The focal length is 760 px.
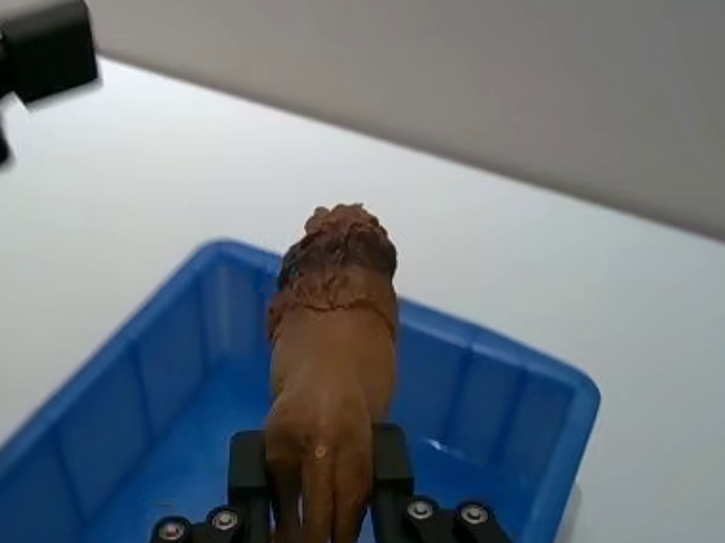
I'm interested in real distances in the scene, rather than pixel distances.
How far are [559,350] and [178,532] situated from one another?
0.307 m

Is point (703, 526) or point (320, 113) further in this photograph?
point (320, 113)

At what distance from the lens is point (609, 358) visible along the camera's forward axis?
41.3cm

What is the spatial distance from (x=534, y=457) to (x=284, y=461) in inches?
7.54

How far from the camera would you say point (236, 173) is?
0.514 m

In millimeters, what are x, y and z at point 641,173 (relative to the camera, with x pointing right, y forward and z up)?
(177, 498, 63)

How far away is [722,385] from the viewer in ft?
1.330

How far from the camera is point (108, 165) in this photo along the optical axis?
0.509 metres

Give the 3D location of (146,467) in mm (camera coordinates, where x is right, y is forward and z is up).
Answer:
(-97, 331, -88)

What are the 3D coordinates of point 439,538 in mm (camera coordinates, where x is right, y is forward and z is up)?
(14, 143, -50)

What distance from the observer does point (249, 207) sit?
1.595ft

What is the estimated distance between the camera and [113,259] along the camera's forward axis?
0.440 m

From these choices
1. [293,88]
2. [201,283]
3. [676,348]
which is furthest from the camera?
[293,88]

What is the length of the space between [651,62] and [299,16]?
237 millimetres

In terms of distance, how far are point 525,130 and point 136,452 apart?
33.1 cm

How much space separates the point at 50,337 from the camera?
39.2cm

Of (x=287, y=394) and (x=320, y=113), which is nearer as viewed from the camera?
(x=287, y=394)

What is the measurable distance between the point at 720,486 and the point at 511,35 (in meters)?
0.283

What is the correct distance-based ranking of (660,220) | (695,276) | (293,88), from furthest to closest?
(293,88) > (660,220) > (695,276)

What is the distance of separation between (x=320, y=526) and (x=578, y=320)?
1.004ft

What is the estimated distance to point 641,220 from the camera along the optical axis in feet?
1.647

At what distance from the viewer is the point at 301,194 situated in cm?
50.0
